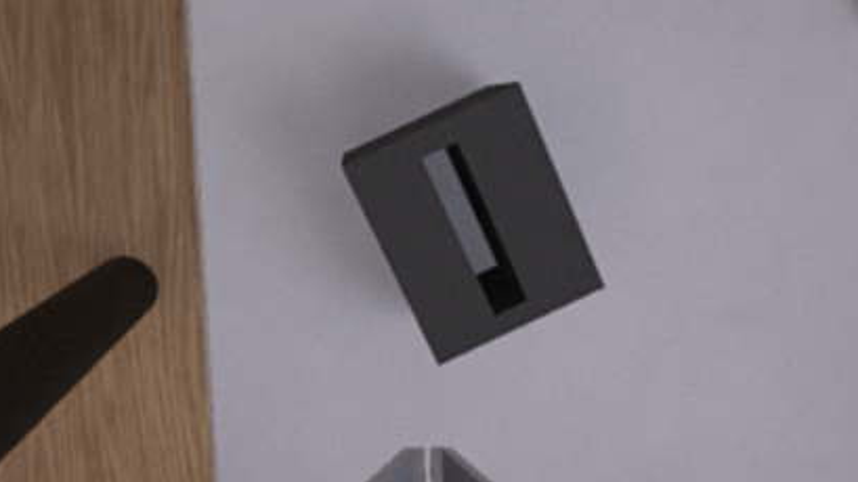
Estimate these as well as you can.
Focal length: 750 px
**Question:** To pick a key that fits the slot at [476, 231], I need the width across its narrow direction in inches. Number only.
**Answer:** 0.4

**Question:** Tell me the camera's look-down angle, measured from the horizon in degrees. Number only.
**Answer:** 78

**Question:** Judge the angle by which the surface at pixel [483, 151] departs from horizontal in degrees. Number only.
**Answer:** 0

